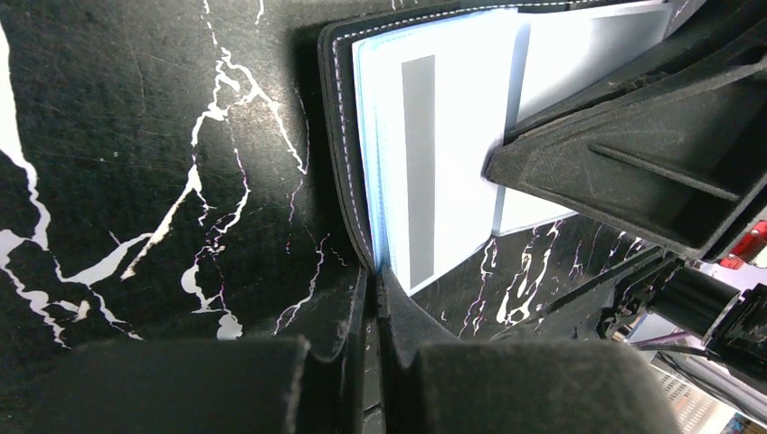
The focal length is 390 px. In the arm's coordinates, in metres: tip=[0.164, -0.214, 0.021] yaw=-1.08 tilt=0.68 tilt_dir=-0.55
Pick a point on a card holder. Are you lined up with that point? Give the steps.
Card holder: pixel (342, 33)
Going straight down, the gripper lands at: (360, 258)
Offset right in the picture ≈ -0.009 m
Offset up in the picture ≈ 0.082 m
Picture right, in the arm's axes = (cos(yaw), sin(yaw)) = (cos(-1.08), sin(-1.08)) = (0.471, -0.882)
Picture up, in the arm's axes = (-sin(yaw), cos(yaw)) = (0.882, 0.471)
Move = offset right × picture right + offset up × picture up = -0.009 × (0.471, -0.882) + 0.082 × (0.882, 0.471) = (0.068, 0.047) m
Target = tip + move = (0.164, -0.214) + (0.068, 0.047) = (0.232, -0.167) m
Distance to move = √(0.068² + 0.047²) = 0.083 m
Lined up (within 0.02 m)? 0.083 ≥ 0.02, so no
